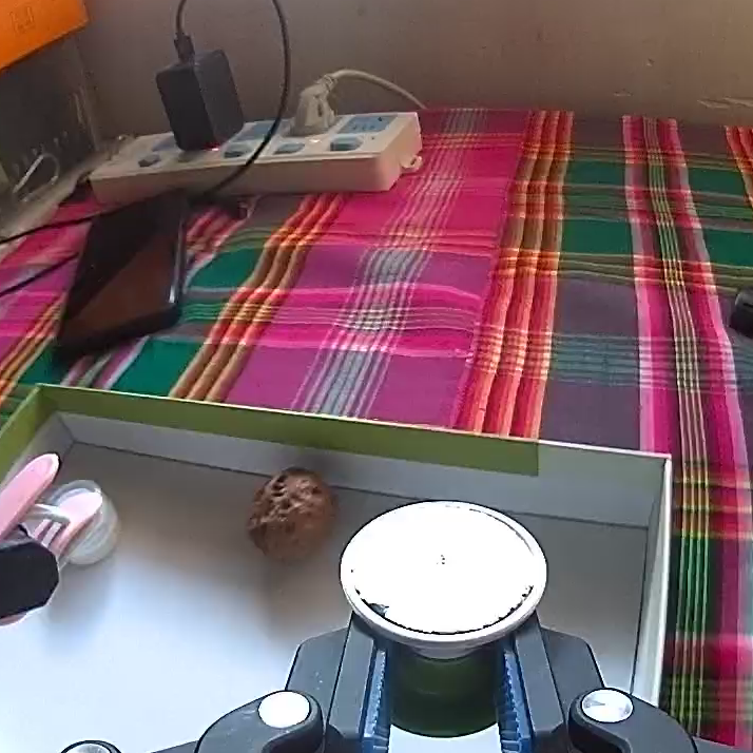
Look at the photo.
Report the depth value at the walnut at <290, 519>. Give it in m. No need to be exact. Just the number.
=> 0.19
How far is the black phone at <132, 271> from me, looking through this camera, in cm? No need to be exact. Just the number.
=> 33
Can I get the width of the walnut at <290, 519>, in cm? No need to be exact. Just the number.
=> 3
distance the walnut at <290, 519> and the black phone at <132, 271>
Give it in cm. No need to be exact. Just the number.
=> 23
